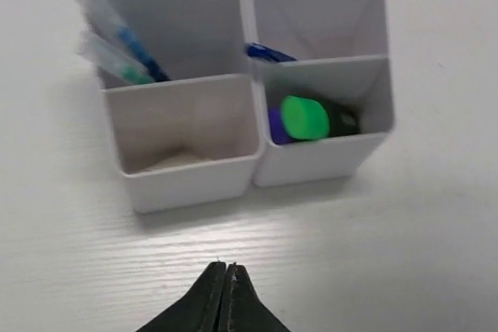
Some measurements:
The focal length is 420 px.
<question>How much lateral travel brings the tool tip in line with the blue pen @ 100,11? Use centimeters. No need to be exact. Tell me briefly.</question>
<answer>Maybe 8 cm left.</answer>
<question>Project the fingertip-to-blue pen @ 100,11 vector onto the approach axis: how long is it? Use centimeters. No need to be exact. Answer in a sentence.</question>
<answer>I'd say 17 cm.</answer>
